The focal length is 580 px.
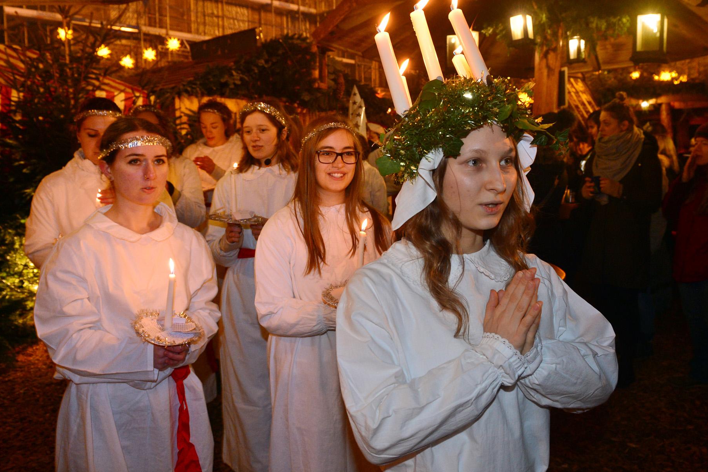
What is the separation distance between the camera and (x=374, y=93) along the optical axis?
12.5 meters

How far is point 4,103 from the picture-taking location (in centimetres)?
758

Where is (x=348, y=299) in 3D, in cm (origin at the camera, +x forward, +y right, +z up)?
(189, -2, -21)

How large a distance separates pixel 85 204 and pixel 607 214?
15.0 feet

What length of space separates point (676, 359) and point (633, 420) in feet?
6.08

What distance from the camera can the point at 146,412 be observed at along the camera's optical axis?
282 cm

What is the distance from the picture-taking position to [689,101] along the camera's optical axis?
17.2 m

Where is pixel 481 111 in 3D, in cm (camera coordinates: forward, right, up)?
(187, 41, 40)

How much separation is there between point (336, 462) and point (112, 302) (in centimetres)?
152

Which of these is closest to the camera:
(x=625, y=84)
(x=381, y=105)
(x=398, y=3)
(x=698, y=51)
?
(x=398, y=3)

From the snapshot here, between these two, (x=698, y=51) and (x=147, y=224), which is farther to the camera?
(x=698, y=51)

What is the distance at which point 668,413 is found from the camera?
16.8 feet

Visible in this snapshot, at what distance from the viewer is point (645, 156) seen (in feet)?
17.5

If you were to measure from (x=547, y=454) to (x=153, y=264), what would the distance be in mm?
1996

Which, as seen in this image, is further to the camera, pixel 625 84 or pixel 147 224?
pixel 625 84

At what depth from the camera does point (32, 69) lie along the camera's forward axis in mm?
7170

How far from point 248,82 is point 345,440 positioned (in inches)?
341

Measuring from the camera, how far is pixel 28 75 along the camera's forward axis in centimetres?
708

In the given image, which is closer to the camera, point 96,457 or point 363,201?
point 96,457

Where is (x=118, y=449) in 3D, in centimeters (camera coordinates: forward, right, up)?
(273, -111, -101)

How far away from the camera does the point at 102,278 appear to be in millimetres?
2767

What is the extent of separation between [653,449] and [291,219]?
3378mm

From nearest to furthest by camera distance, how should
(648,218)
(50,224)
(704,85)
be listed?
(50,224), (648,218), (704,85)
